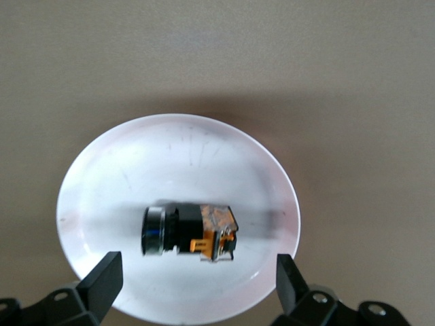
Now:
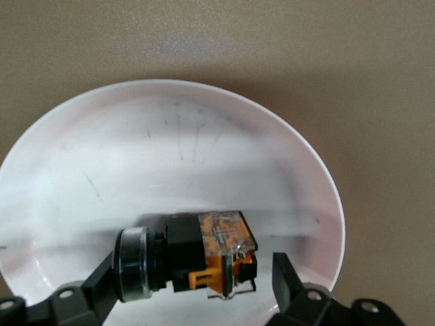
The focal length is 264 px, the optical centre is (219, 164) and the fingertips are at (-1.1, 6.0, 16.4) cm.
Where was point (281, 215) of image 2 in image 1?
[257, 208]
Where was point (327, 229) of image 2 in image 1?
[290, 220]
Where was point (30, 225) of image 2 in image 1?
[80, 206]
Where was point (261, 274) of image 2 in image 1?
[238, 248]
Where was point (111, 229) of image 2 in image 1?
[136, 210]
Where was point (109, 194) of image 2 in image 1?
[137, 186]
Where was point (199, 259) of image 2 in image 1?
[199, 232]
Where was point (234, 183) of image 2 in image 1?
[226, 184]
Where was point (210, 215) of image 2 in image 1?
[208, 206]
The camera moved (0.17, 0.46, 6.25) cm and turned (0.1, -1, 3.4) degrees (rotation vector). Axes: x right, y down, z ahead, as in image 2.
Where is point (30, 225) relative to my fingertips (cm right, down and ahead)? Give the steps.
Match in image 1: (80, 206)
Lens distortion: small
Corrected for the turn = (80, 206) rotated by (-0.1, 1, -3.4) degrees = (89, 214)
Shift in x = 89 − 30 = 59 px
Pixels from centre = 89 − 219 = -130 px
Depth = (focal length × move right − pixels from centre × move ahead) ÷ shift = (264 × 0.17 − (-130) × 6.25) ÷ 59 = (44.88 − (-812.5)) ÷ 59 = 857.38 ÷ 59 = 14.5 cm
Right of the camera = (x − centre x) × depth ÷ focal length = (30 − 219) × 14.5 ÷ 264 = -10.4 cm
Down from the camera = (y − centre y) × depth ÷ focal length = (225 − 164) × 14.5 ÷ 264 = 3.4 cm
From the fingertips = (right, down, depth) − fingertips = (-10.4, 3.4, 14.5) − (-1.1, 6.0, 16.4) = (-9.3, -2.6, -1.9) cm
Between the fingers? no
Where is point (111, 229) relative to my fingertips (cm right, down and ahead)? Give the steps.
Match in image 1: (136, 210)
Lens distortion: small
Corrected for the turn = (136, 210) rotated by (-0.1, 1, -3.4) degrees = (144, 215)
Shift in x = 144 − 111 = 33 px
Pixels from centre = 144 − 219 = -75 px
Depth = (focal length × move right − pixels from centre × move ahead) ÷ shift = (264 × 0.17 − (-75) × 6.25) ÷ 33 = (44.88 − (-468.75)) ÷ 33 = 513.63 ÷ 33 = 15.6 cm
Right of the camera = (x − centre x) × depth ÷ focal length = (111 − 219) × 15.6 ÷ 264 = -6.4 cm
Down from the camera = (y − centre y) × depth ÷ focal length = (229 − 164) × 15.6 ÷ 264 = 3.8 cm
From the fingertips = (right, down, depth) − fingertips = (-6.4, 3.8, 15.6) − (-1.1, 6.0, 16.4) = (-5.3, -2.2, -0.8) cm
Between the fingers? no
